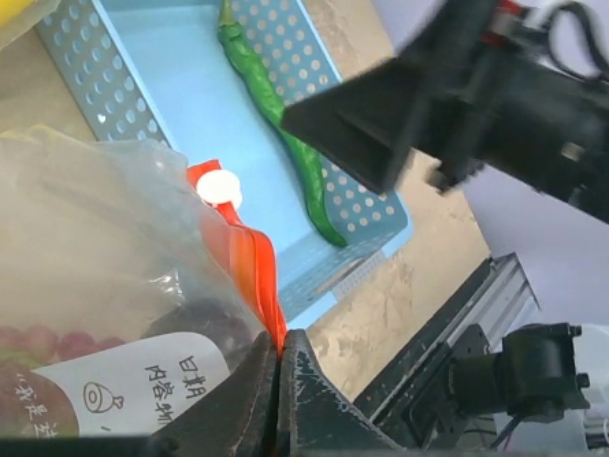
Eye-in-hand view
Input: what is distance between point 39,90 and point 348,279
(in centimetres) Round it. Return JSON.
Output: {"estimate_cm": 26}
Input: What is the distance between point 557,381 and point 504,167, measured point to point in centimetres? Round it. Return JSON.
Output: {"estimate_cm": 30}
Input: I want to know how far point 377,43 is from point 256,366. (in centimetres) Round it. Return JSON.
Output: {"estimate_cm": 69}
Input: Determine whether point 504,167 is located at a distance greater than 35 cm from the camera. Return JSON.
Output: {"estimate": false}
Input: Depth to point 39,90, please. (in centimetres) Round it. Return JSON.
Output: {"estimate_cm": 37}
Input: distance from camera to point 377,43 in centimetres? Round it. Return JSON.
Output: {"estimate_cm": 73}
